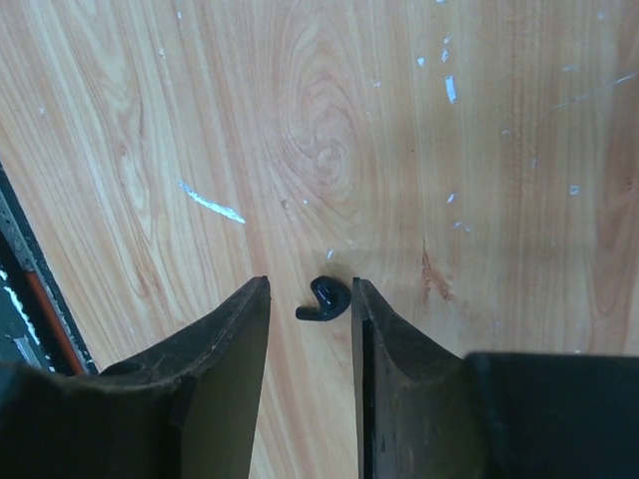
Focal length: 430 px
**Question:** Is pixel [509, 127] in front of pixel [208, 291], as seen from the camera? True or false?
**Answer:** true

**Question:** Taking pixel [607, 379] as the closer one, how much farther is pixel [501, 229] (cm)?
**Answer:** 12.5 cm

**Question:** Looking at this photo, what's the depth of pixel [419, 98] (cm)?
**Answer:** 14.5 cm

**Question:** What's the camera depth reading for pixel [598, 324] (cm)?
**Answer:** 16.3 cm

